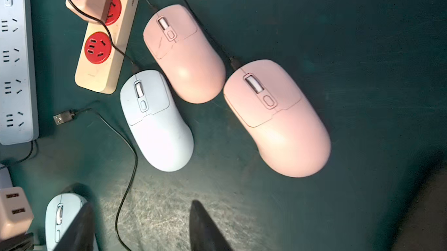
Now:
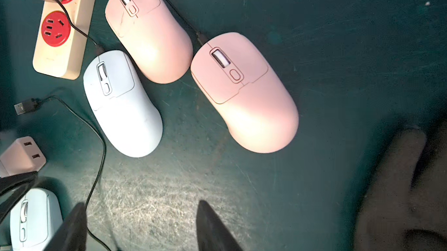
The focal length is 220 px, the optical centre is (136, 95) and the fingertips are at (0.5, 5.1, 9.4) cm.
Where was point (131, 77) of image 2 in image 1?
[166, 97]
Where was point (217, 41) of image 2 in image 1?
[251, 67]
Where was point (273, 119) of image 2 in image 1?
[305, 145]
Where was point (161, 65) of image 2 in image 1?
[195, 87]
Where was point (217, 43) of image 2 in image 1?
[251, 69]
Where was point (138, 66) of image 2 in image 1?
[173, 86]
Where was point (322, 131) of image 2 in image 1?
[355, 160]
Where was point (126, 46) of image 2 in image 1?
[162, 66]
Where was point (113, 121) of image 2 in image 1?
[147, 136]
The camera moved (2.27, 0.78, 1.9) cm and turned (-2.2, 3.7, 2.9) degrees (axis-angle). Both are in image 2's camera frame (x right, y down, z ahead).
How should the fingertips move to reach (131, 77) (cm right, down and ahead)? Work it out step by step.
Match in image 1: (166, 97)
Lens distortion: small
Corrected for the turn = (166, 97) rotated by (2.2, -3.7, -2.9) degrees = (152, 87)
Parallax in x = 152 - 131 = 21 px
Pixels from centre = 152 - 136 = 16 px
Depth = (focal length × move right - pixels from centre × move ahead) / parallax = (220 × 2.27 - 16 × 1.9) / 21 = (499.4 - 30.4) / 21 = 469 / 21 = 22.3 cm
Right of the camera = (x - centre x) × depth / focal length = (131 - 136) × 22.3 / 220 = -0.5 cm
Down from the camera = (y - centre y) × depth / focal length = (77 - 95) × 22.3 / 220 = -1.8 cm
From the fingertips = (right, down, depth) - fingertips = (-0.5, -1.8, 22.3) - (0.5, 5.1, 9.4) = (-1.0, -6.9, 12.9) cm
If I closed now, would that point be between the fingertips? no
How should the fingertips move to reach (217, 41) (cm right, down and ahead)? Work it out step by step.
Match in image 1: (251, 67)
Lens distortion: small
Corrected for the turn = (251, 67) rotated by (2.2, -3.7, -2.9) degrees = (232, 54)
Parallax in x = 232 - 217 = 15 px
Pixels from centre = 232 - 136 = 96 px
Depth = (focal length × move right - pixels from centre × move ahead) / parallax = (220 × 2.27 - 96 × 1.9) / 15 = (499.4 - 182.4) / 15 = 317 / 15 = 21.1 cm
Right of the camera ≈ 7.8 cm
Down from the camera ≈ -4.8 cm
From the fingertips = (right, down, depth) - fingertips = (7.8, -4.8, 21.1) - (0.5, 5.1, 9.4) = (7.3, -9.9, 11.7) cm
If I closed now, would that point be between the fingertips? no
